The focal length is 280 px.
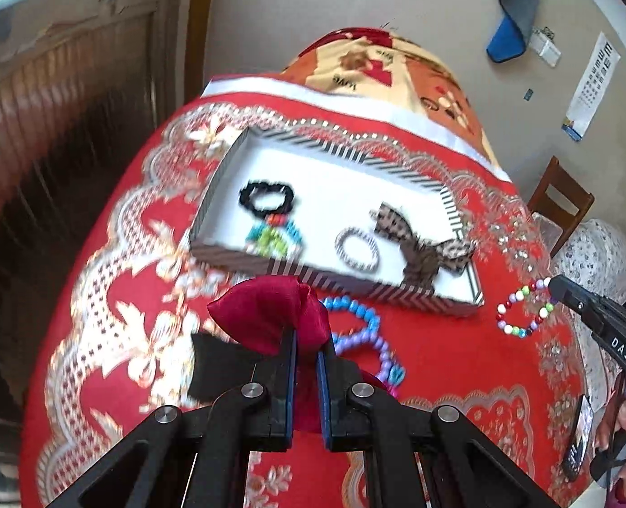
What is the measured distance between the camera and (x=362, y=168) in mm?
411

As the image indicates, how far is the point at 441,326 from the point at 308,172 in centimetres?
27.0

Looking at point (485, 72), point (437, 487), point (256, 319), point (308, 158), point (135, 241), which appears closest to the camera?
point (437, 487)

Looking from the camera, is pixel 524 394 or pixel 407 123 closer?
pixel 524 394

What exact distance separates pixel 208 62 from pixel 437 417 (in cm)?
90.6

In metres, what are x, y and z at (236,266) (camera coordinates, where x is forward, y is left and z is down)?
(0.254, 0.071, 0.011)

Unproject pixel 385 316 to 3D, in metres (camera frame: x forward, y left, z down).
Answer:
(0.277, -0.075, 0.065)

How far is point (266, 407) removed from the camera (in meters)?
0.069

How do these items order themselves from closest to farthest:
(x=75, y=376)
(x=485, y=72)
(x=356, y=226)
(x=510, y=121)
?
(x=75, y=376)
(x=356, y=226)
(x=485, y=72)
(x=510, y=121)

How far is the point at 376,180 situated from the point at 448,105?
1.224 ft

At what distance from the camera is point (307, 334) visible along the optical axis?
0.112 m

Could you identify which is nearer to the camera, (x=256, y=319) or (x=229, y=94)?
(x=256, y=319)

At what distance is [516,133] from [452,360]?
0.965 m

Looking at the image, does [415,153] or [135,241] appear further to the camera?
[415,153]

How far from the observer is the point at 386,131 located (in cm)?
45.7

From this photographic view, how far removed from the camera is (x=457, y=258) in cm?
32.5

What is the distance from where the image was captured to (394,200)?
401 mm

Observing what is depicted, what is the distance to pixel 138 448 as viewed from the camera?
45 mm

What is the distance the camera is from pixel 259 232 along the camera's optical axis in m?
0.288

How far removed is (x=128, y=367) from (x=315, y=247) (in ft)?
0.734

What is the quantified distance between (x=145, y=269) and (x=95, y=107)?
34.1 cm

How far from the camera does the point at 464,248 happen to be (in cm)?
31.4

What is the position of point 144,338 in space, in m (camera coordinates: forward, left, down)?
(0.200, 0.145, 0.071)
